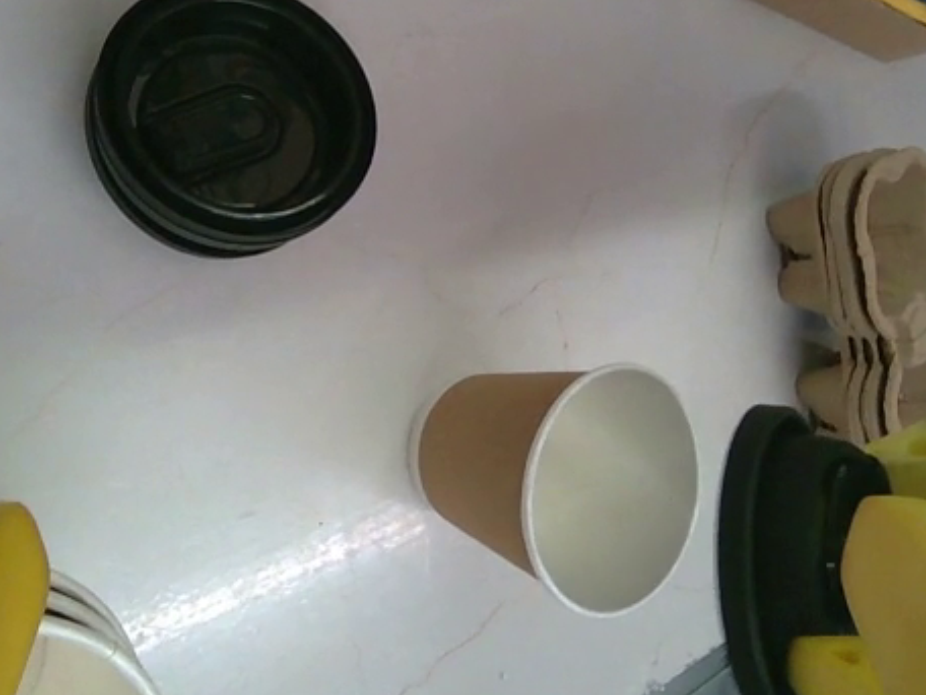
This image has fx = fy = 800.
If your gaze crosses the photo side to side and lands on the cup later than the black lid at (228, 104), which edge is it heading toward, left or right?
Answer: right
Zoomed in at the top of this image and scrolling down, which of the cup or the black lid comes into view first?
Answer: the black lid
If a printer prints this photo starting from its top edge, which of the cup or the black lid gets printed first?
Answer: the black lid
Which direction, right or left as seen by the camera, moves the black lid horizontally farther from the cup?
Answer: left
